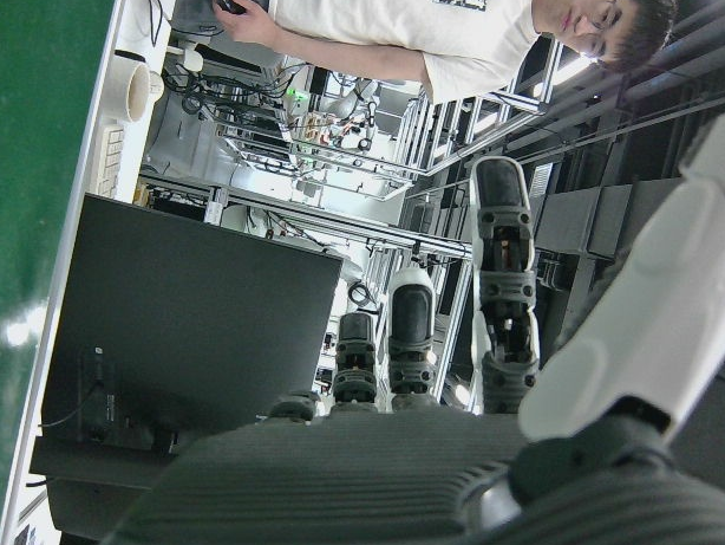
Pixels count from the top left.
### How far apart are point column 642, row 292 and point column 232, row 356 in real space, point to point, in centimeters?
57.6 centimeters

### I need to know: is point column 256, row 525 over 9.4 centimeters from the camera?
no

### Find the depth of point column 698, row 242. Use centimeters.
7.3 centimeters

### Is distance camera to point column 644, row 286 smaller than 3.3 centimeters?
no

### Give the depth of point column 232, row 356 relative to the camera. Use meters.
0.614 meters

